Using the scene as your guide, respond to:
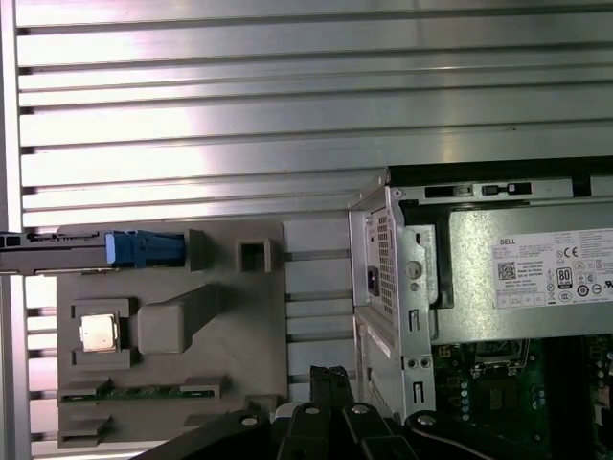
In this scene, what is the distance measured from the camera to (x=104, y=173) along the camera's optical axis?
1.216 feet

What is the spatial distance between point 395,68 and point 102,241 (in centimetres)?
31.5

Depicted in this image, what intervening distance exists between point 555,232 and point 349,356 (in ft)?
0.719

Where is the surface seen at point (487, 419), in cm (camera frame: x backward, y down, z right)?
(-35.3, 17.4, 17.0)

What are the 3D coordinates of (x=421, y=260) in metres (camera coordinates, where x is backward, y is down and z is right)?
(-0.201, 0.014, 0.061)

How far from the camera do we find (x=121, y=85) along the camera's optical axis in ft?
1.227

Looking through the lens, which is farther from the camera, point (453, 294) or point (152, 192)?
point (152, 192)

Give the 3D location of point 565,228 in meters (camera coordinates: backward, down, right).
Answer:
(-0.217, -0.003, 0.150)

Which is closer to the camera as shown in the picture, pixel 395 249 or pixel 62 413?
pixel 395 249

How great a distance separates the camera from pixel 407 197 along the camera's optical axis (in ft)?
0.677

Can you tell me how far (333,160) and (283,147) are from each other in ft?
0.171

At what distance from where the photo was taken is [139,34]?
37.5 centimetres

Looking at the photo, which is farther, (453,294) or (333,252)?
(333,252)

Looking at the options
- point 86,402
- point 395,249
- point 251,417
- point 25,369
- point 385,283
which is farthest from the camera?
point 25,369

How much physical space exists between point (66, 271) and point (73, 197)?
0.183 metres

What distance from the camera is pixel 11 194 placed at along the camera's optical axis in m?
0.368

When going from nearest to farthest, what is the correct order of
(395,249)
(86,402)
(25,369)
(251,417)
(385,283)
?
(251,417) → (395,249) → (385,283) → (86,402) → (25,369)

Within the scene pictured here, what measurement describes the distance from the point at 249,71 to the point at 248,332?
0.842 feet

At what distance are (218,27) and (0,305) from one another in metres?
0.347

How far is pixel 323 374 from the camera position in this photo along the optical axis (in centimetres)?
16.1

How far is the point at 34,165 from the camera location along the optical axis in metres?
0.370

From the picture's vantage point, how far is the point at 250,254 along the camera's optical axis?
34.9 centimetres

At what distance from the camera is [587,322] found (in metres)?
0.217
